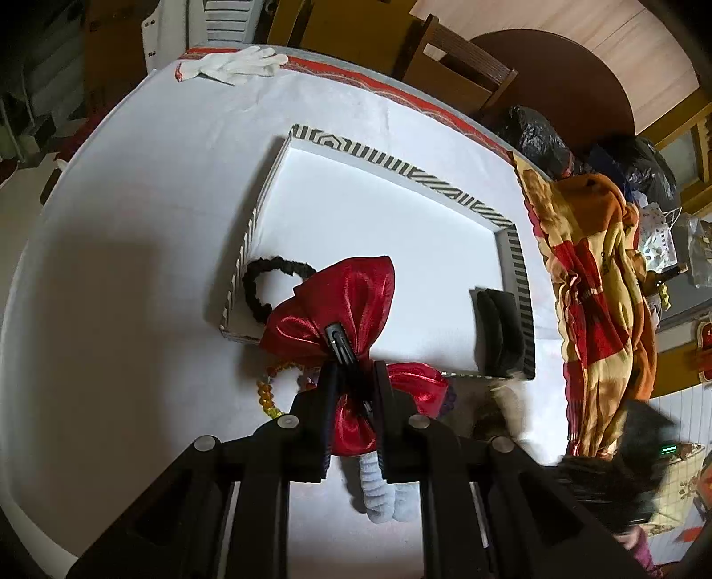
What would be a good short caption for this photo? Robot gripper holding a red bow above a table
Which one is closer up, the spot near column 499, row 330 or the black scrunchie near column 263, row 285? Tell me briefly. It's the black scrunchie.
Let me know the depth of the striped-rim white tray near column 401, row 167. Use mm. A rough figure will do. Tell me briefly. Somewhere near 289 mm.
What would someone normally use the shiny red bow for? Decorating or fastening hair
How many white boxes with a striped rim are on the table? There is one.
